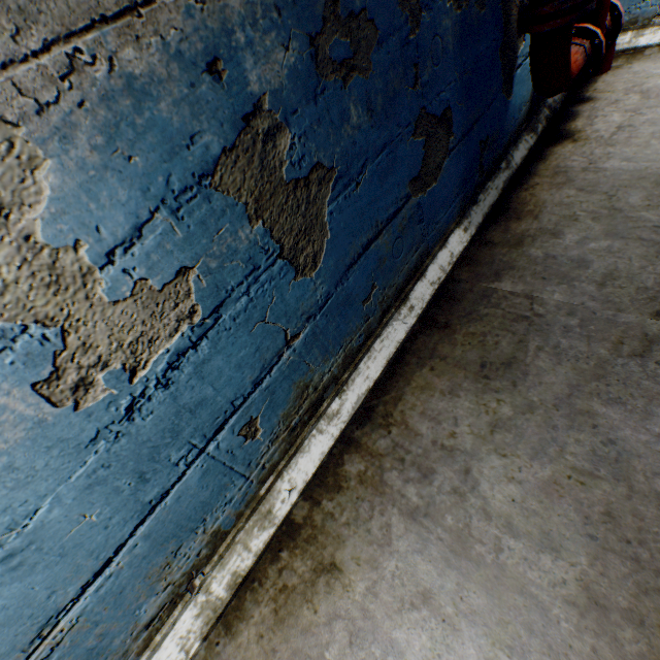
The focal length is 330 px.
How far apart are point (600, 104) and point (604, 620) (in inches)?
140

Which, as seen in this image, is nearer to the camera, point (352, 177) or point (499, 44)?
point (352, 177)

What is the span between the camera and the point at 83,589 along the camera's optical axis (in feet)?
3.15

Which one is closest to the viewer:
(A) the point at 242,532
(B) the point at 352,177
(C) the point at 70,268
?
(C) the point at 70,268

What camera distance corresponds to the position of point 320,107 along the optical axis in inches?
43.2

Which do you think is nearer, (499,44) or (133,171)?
(133,171)

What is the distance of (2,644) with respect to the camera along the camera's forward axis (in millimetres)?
839

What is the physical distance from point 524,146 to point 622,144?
2.01 ft

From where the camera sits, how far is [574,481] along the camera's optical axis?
1.24 metres

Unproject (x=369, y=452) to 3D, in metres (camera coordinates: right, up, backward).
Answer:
(0.19, -0.58, -1.57)

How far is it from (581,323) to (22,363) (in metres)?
2.10

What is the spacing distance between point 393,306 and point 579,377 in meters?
0.92

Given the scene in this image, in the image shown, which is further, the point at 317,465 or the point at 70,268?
the point at 317,465

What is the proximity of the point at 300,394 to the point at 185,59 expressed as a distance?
1.17m

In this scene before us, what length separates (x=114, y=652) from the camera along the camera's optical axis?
1.11 metres

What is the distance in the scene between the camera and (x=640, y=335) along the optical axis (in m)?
1.49

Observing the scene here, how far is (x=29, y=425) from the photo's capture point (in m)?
0.75

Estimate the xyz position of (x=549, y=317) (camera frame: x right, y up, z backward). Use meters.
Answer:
(1.13, 0.07, -1.70)

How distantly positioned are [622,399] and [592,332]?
0.35 m

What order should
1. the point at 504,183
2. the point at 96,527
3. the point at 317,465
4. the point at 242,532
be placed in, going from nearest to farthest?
the point at 96,527, the point at 242,532, the point at 317,465, the point at 504,183

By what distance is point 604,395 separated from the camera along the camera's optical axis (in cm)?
139

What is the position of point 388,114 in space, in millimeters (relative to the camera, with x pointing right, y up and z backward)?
(241, 889, -1364)

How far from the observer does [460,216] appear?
218 cm
